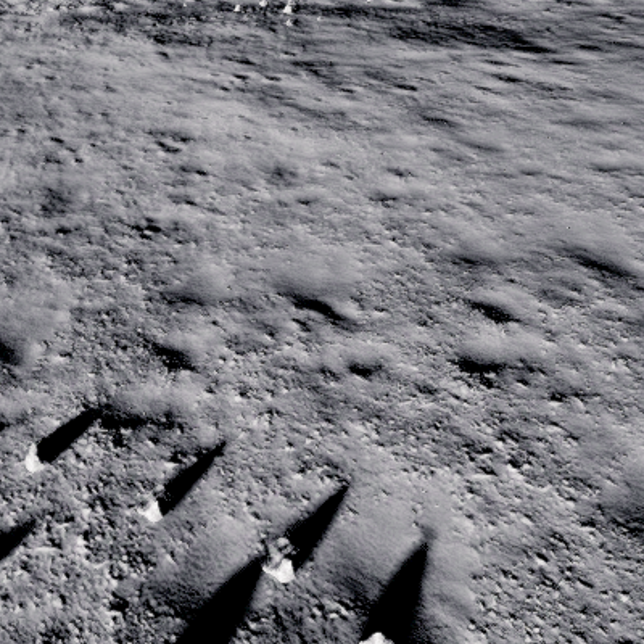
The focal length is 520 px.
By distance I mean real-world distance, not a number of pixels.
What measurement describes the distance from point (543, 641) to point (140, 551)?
3371 mm

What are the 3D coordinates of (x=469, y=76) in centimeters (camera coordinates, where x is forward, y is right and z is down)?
(1371, 375, -630)

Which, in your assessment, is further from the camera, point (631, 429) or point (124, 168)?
point (124, 168)

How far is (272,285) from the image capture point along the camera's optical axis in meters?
7.35

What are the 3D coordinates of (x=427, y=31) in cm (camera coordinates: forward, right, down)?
(1706, 333, -931)

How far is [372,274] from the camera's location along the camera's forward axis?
7488 mm

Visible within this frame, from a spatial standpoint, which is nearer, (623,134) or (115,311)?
(115,311)

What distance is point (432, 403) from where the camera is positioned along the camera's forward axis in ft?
18.7

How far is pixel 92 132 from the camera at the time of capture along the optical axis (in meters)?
11.7

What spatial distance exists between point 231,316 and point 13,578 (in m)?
3.76

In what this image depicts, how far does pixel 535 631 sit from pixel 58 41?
21464mm

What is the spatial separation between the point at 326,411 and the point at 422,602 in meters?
2.11

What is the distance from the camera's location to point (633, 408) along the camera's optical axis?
221 inches

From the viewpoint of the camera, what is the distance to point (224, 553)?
4.47m

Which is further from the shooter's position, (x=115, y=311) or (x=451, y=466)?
(x=115, y=311)

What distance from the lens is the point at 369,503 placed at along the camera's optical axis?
481cm

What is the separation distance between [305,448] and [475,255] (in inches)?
164

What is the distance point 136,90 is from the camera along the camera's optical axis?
13.8 m

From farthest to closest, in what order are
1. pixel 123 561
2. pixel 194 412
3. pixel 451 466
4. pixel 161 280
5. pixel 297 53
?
pixel 297 53
pixel 161 280
pixel 194 412
pixel 451 466
pixel 123 561

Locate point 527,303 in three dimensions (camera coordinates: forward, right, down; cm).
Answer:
(693, 267, -23)

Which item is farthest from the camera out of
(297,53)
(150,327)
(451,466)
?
(297,53)

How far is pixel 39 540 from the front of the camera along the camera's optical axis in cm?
456

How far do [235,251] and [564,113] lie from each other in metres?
8.27
